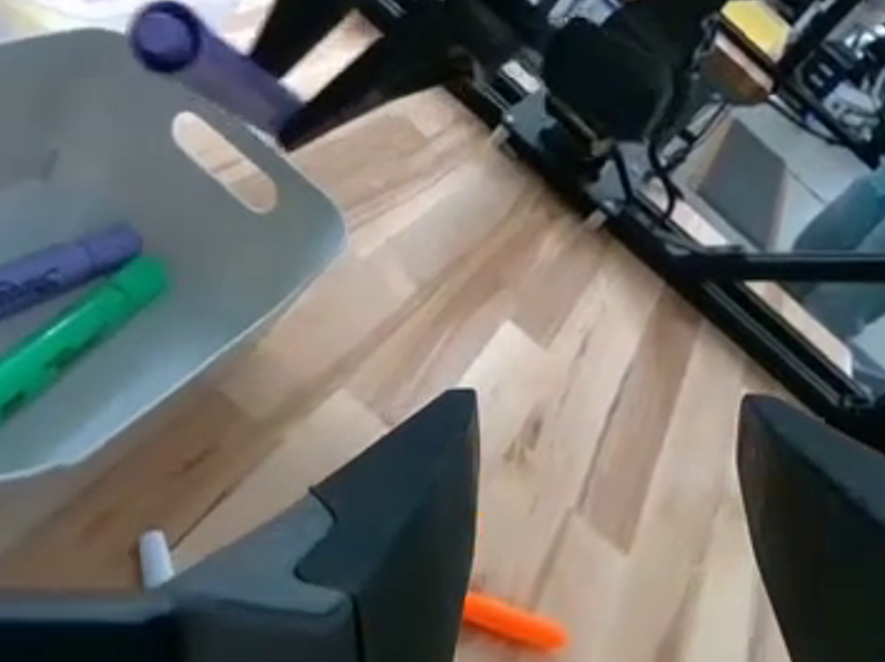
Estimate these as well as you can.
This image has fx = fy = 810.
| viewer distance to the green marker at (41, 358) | 291 millimeters |
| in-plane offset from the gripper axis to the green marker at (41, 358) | 195 millimeters to the left, 66 millimeters down |
